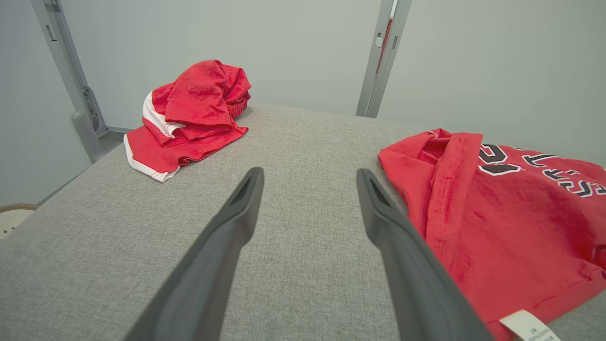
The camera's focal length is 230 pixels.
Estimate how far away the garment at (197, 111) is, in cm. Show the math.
Physical size: about 21.4 cm
Edges: (126, 153), (248, 82)
Apparent size = sqrt((248 - 126)^2 + (153 - 82)^2) = 141 px
Depth = focal length * physical size / apparent size = 230 * 21.4 / 141 = 34.9 cm
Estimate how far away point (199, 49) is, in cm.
72.6
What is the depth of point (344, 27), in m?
0.65
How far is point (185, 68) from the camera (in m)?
0.76
